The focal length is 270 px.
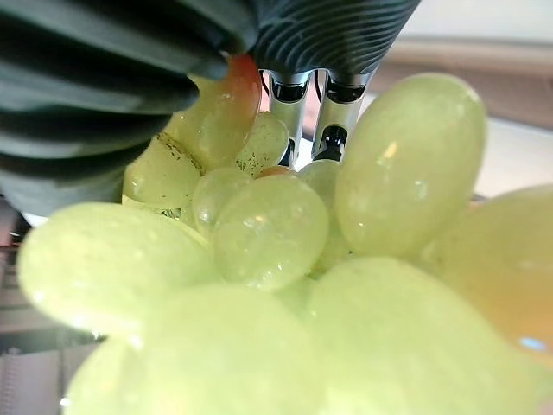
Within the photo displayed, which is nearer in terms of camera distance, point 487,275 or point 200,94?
point 487,275

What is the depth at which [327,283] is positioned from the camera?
0.063m

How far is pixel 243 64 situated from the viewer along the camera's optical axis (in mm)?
73

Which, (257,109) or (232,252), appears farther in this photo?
(257,109)

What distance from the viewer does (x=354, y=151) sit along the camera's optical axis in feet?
0.201

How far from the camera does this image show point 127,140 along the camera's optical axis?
49mm

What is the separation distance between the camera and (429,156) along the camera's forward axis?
53mm

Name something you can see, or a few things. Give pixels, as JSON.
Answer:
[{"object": "grapes", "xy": [268, 233]}]

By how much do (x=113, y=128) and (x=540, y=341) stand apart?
8.4 cm

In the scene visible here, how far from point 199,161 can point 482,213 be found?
8.4 cm

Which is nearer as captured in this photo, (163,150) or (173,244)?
(173,244)

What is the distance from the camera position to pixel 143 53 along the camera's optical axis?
3.9 cm

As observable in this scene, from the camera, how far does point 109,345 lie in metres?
0.064

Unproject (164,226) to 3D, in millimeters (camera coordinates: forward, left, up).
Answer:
(62, 23, -1)

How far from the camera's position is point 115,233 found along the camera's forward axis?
5.7 centimetres

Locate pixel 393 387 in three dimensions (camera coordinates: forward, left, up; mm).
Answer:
(49, -23, -29)

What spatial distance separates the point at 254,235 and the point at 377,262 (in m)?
0.028

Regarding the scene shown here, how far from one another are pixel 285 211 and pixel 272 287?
0.018 meters
